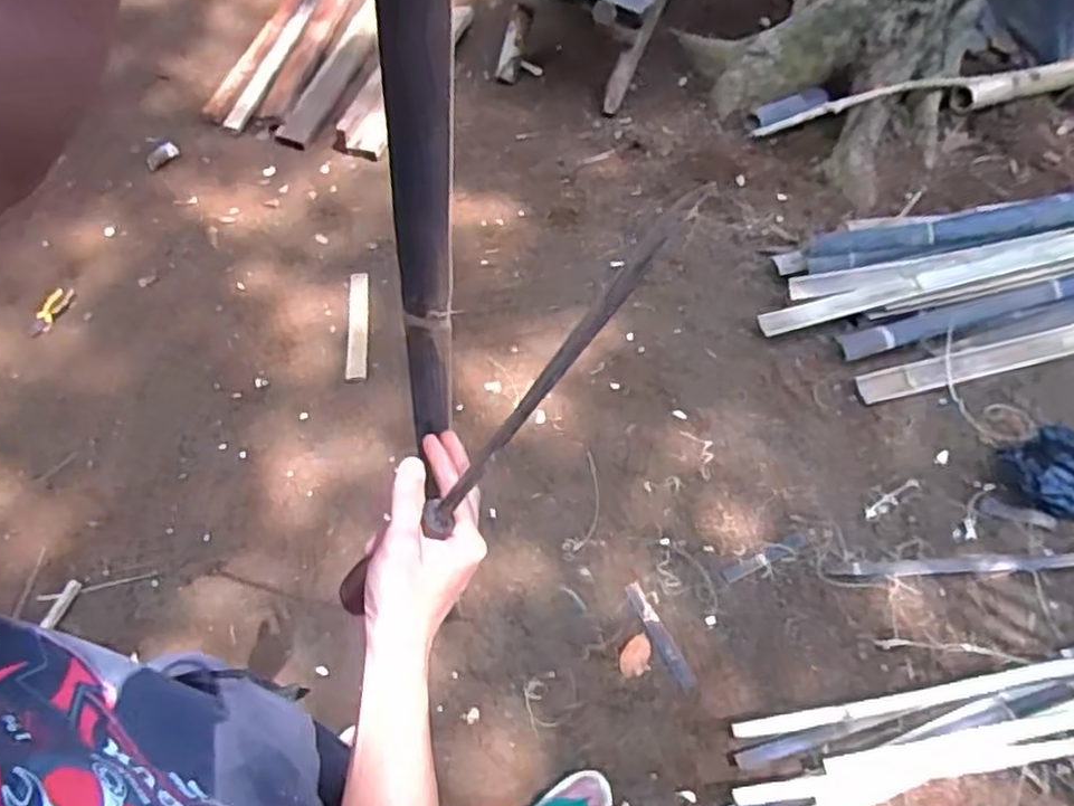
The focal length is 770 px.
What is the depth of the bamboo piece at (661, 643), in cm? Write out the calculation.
Endpoints: (627, 585), (692, 690)
True size ≈ 24.2 cm
Size in the image = √((692 − 627)² + (690 − 585)²) = 123 px
Distance = focal length × true size / size in the image = 770 × 24.2 / 123 = 151.5 cm
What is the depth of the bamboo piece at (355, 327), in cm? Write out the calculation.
Endpoints: (360, 273), (355, 382)
True size ≈ 27.1 cm
Size in the image = √((360 − 355)² + (382 − 273)²) = 109 px
Distance = focal length × true size / size in the image = 770 × 27.1 / 109 = 191.4 cm
